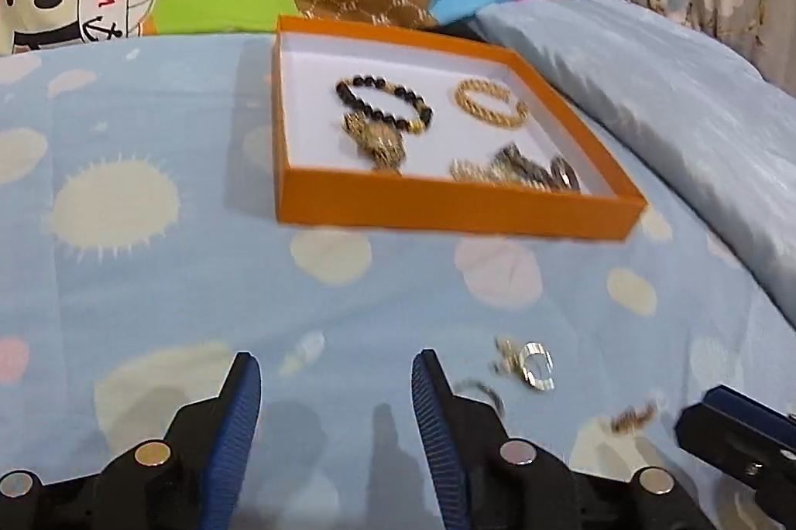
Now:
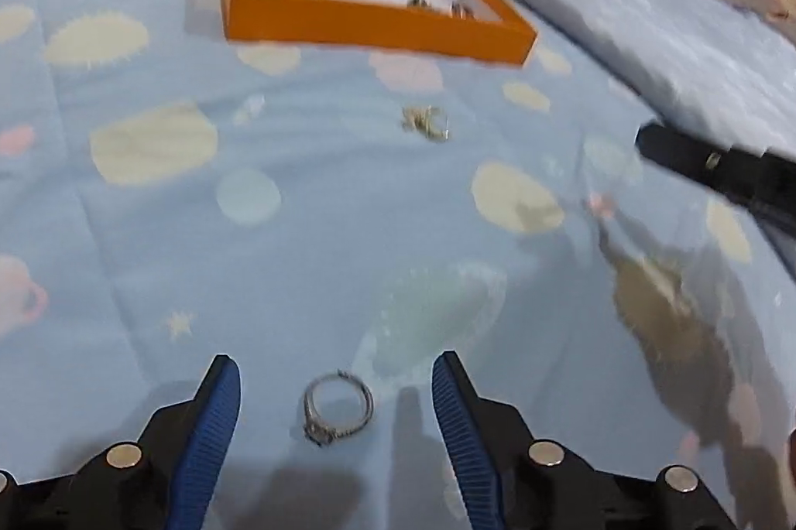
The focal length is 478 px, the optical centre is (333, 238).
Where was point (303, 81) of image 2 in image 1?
[374, 298]
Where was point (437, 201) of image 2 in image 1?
hidden
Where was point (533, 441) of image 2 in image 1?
on the gripper
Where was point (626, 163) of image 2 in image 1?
[728, 367]
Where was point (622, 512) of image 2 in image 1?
on the gripper
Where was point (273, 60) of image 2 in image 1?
[336, 260]
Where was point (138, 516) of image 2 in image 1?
on the gripper
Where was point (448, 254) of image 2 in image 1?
out of view
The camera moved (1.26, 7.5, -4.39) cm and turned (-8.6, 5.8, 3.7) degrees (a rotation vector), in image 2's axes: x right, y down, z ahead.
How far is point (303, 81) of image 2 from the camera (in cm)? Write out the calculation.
In image 1: (374, 298)
Lens distortion: small
Corrected for the turn = (374, 298) rotated by (8.6, -5.8, -3.7) degrees = (327, 225)
Parallax in y = 225 - 81 = 144 px
Pixels from centre = 225 - 238 = -13 px
Depth = (focal length * move down - pixels from centre * move ahead) / parallax = (478 * 7.5 - (-13) * (-4.39)) / 144 = (3585 - 57.07) / 144 = 3527.93 / 144 = 24.5 cm
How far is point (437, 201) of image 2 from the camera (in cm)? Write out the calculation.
In image 1: hidden, so can't triangulate
Depth: about 19.8 cm
